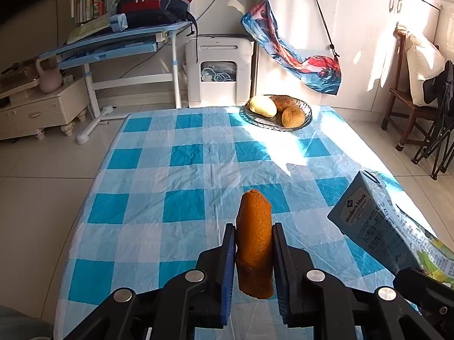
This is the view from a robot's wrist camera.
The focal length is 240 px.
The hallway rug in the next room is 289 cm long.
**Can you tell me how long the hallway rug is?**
The hallway rug is 289 cm long.

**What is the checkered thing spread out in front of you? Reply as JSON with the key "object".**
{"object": "tablecloth"}

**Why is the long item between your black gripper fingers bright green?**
The long item between my gripper fingers isn't green; it's orange-brown.

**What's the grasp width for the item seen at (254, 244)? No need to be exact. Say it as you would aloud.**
Sixteen millimetres.

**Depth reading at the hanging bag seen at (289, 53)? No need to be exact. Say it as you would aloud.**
One thousand ninety-four millimetres.

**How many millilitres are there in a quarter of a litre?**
250 millilitres

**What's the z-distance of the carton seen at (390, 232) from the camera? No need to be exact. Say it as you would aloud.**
One hundred twenty-four millimetres.

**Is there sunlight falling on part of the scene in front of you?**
Yes, bright sunlight is falling on part of the scene.

